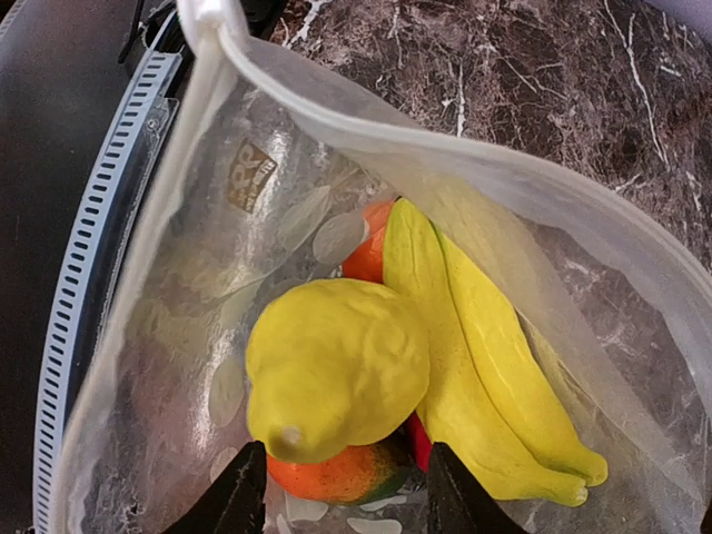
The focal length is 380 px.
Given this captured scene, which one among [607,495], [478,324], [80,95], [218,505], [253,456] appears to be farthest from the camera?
[80,95]

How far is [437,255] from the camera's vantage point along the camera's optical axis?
0.592 feet

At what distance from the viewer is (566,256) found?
0.279m

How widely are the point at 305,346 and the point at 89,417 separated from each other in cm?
27.3

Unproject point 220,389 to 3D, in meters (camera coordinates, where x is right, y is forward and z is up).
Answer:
(-0.092, 0.262, -0.090)

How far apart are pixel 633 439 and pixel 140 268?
17.99 inches

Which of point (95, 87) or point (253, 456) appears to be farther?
point (95, 87)

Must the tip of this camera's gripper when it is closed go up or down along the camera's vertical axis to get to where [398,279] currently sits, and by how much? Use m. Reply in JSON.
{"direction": "up", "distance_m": 0.046}

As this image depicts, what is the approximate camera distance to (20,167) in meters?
0.298

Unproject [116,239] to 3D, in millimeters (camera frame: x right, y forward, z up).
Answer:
(-196, 284, 24)

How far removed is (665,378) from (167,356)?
442 millimetres

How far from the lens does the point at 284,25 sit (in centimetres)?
31.4

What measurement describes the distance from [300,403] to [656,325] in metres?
0.341

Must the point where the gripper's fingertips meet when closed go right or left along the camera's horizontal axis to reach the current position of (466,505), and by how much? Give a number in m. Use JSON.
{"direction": "right", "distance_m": 0.024}

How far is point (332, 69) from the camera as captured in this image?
1.001 ft

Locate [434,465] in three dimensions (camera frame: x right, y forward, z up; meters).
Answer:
(0.022, 0.086, -0.050)

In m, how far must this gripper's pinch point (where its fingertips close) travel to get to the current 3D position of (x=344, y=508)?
0.210

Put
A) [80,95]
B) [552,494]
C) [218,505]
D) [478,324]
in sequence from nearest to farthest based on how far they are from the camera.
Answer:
[218,505]
[552,494]
[478,324]
[80,95]

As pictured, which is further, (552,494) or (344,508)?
(344,508)

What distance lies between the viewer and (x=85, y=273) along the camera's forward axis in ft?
0.922

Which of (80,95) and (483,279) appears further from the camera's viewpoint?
(80,95)

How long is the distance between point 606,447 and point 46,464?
1.713 feet

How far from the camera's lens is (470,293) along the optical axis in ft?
0.565

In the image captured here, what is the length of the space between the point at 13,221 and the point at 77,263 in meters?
0.114

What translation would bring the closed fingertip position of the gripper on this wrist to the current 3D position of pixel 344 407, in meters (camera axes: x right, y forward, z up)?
(-0.001, 0.022, 0.007)

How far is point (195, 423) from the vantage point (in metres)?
0.263

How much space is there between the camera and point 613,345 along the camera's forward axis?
0.268 meters
